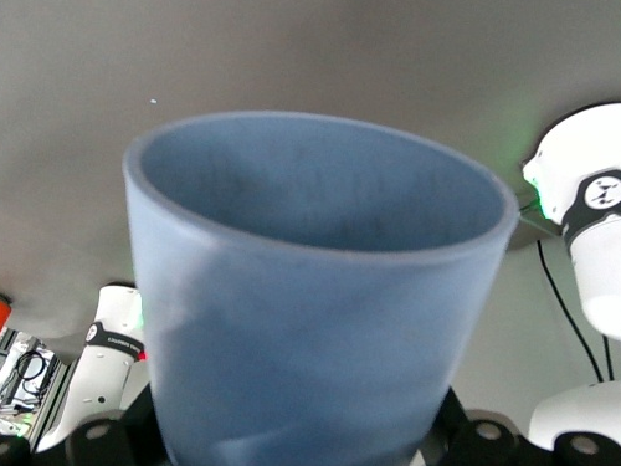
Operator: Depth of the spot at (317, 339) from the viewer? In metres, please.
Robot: 0.079 m
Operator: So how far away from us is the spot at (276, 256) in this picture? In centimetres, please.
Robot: 7.3 cm
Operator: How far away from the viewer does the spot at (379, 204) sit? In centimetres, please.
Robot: 13.4 cm
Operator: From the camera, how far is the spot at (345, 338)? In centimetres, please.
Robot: 7.9 cm
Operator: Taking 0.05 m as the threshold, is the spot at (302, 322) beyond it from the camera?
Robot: yep
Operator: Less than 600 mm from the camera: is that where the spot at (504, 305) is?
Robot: nope
